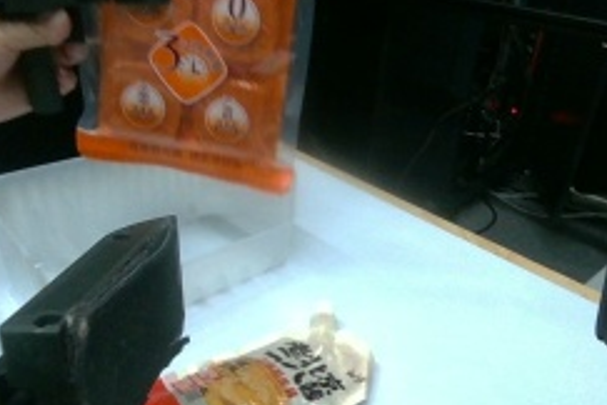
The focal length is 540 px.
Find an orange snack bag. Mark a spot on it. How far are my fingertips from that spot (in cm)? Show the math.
Where the fingertips would meet: pixel (378, 266), depth ≈ 11.2 cm
Orange snack bag: pixel (196, 81), depth ≈ 42.2 cm
Forward = object depth − fingertip depth = 42.2 − 11.2 = 31.0 cm
Right of the fingertips ≈ -11.7 cm
Down from the fingertips ≈ -12.1 cm
Total distance = √(forward² + right² + down²) = √(31.0² + (-11.7)² + (-12.1)²) = 35.3 cm
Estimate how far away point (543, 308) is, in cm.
49.5
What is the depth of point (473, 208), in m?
2.03
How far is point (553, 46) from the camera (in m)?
1.96
